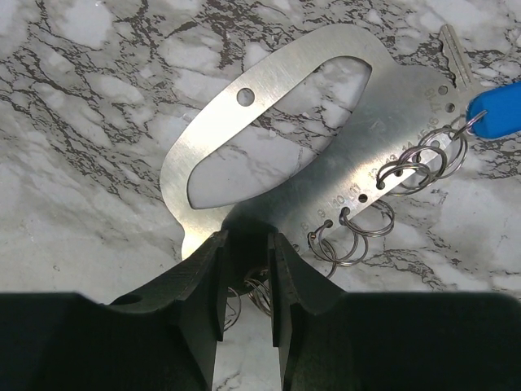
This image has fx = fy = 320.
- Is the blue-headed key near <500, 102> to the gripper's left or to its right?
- Right
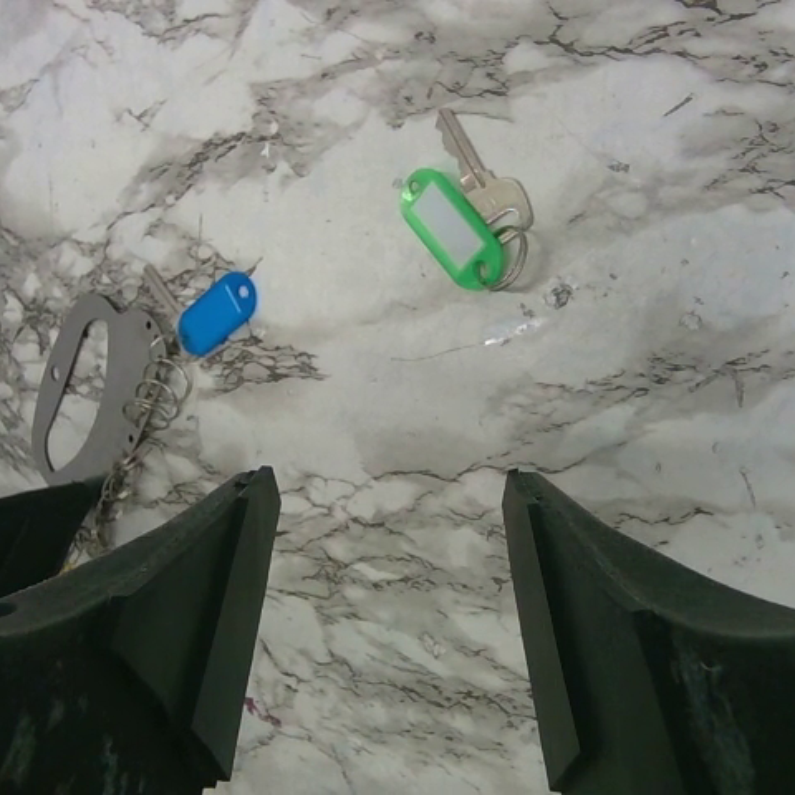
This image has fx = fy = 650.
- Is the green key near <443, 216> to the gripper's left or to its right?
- Right
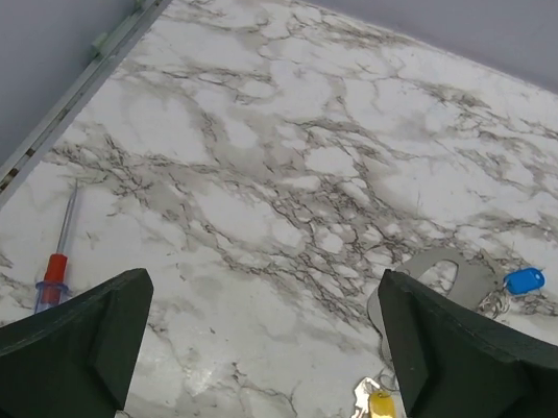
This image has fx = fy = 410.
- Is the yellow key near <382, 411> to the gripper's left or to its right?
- Right
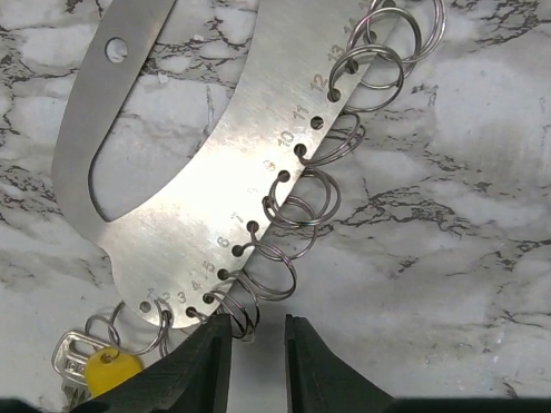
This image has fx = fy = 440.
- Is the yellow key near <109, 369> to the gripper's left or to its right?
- Left
